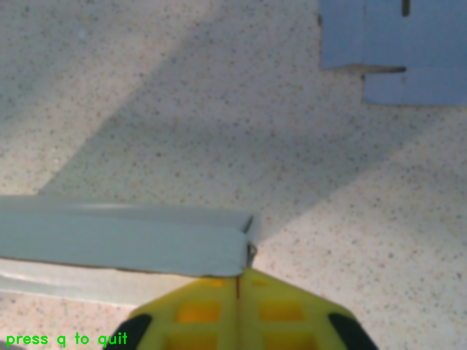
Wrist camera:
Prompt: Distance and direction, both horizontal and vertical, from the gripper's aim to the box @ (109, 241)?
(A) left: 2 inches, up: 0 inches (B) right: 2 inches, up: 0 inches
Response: A

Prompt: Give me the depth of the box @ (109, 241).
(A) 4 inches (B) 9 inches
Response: A

